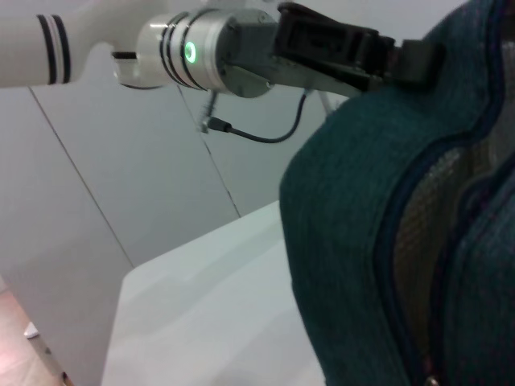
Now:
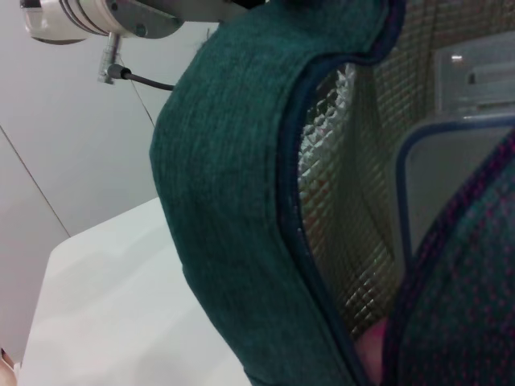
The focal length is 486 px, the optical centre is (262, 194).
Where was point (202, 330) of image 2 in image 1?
[271, 352]
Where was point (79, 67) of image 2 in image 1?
[145, 106]
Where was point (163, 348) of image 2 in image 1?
[235, 368]
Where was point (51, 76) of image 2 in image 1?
[121, 115]
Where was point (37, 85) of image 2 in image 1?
[107, 124]
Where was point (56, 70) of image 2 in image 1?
[125, 109]
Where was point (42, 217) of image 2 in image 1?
[107, 247]
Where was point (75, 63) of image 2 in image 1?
[142, 103]
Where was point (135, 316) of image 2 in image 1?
[207, 338]
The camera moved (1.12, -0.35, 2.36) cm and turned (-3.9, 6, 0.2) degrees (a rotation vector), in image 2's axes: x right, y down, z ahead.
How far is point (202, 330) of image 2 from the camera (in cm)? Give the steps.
Same point in image 1: (271, 352)
Lens distortion: small
Without the rotation = (271, 352) rotated by (3.9, -6, -0.2) degrees = (221, 317)
Disparity in x = 221 - 202 = 19 px
Pixels from centre = 221 - 262 = -41 px
Depth = (focal length * move right - pixels from centre * move ahead) / disparity = (486 * 1.12 - (-41) * 2.36) / 19 = (544.32 - (-96.76)) / 19 = 641.08 / 19 = 33.7 cm
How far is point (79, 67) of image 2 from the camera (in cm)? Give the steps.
Same point in image 1: (145, 106)
Lens distortion: small
Without the rotation = (145, 106) rotated by (3.9, -6, -0.2) degrees = (87, 68)
Disparity in x = 87 - 79 = 8 px, too small to triangulate
Depth by eye: about 127.5 cm
